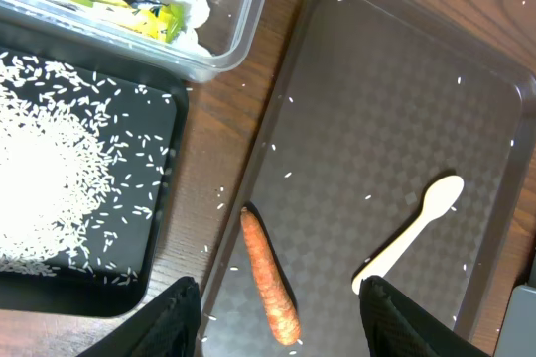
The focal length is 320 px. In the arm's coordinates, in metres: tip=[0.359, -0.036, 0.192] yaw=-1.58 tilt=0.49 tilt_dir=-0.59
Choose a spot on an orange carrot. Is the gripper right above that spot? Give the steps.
Orange carrot: at (285, 325)
Spot straight below the gripper: (212, 205)
Offset right in the picture ≈ 0.059 m
Offset up in the picture ≈ -0.104 m
Picture right, in the arm's axes = (cos(yaw), sin(yaw)) = (cos(-1.58), sin(-1.58)) = (-0.009, -1.000)
Picture up, in the arm's axes = (-sin(yaw), cos(yaw)) = (1.000, -0.009)
Move = offset right × picture right + offset up × picture up = 0.059 × (-0.009, -1.000) + (-0.104) × (1.000, -0.009) = (-0.105, -0.058) m
Target = tip + move = (0.359, -0.036) + (-0.105, -0.058) = (0.254, -0.094) m
Length of the move = √((-0.105)² + (-0.058)²) = 0.120 m
Lined up (within 0.02 m)? 0.120 ≥ 0.02, so no
